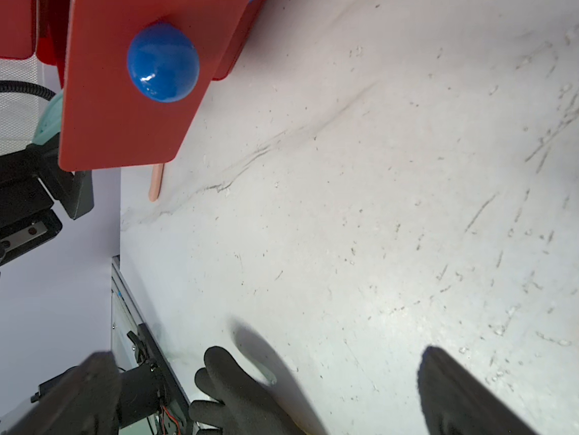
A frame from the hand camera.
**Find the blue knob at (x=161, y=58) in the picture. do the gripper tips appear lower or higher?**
Lower.

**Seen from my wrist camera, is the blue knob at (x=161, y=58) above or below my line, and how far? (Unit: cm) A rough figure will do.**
Up: 6 cm.

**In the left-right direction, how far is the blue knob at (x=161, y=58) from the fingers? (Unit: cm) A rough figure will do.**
Left: 5 cm.

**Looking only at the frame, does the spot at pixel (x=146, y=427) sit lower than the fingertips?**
Yes.

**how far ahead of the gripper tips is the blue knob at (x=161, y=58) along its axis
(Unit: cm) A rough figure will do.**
Approximately 9 cm.

